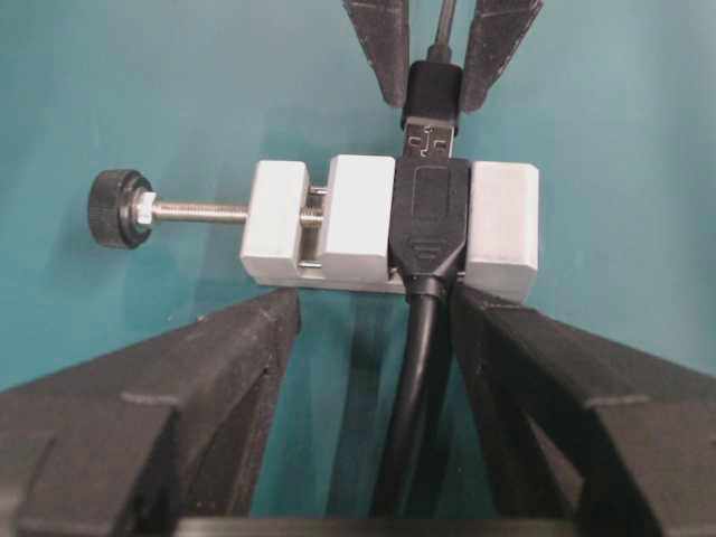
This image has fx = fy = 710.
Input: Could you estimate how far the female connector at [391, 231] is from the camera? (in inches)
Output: I'd say 5 in.
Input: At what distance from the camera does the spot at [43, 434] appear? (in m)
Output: It's 0.07 m away.
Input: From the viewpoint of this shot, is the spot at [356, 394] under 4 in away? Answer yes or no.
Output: no
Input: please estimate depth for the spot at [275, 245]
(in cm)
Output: 15 cm, roughly.
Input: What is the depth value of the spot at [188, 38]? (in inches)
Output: About 8 in.
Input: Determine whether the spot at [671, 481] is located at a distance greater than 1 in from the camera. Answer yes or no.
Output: yes
